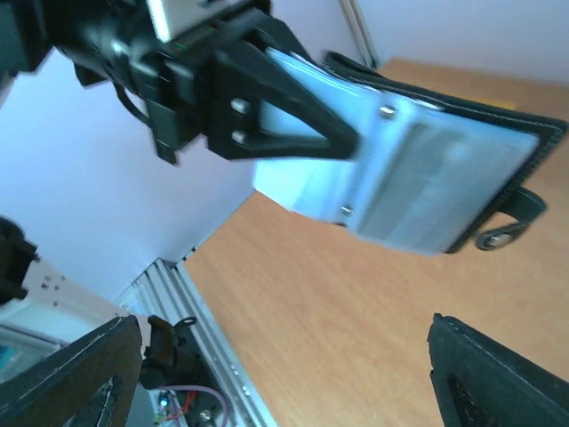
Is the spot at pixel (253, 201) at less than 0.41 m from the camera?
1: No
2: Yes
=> 1
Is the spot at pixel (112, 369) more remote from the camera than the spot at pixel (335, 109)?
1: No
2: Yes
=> 1
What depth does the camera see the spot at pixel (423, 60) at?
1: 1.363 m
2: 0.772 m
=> 2
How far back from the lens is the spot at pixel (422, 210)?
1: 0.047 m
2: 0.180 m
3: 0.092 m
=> 2
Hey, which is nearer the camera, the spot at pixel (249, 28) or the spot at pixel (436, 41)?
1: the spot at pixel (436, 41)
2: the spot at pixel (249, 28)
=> 2
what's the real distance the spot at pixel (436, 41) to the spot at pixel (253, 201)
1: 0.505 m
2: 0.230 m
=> 1
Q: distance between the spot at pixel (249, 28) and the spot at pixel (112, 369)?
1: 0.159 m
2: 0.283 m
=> 1
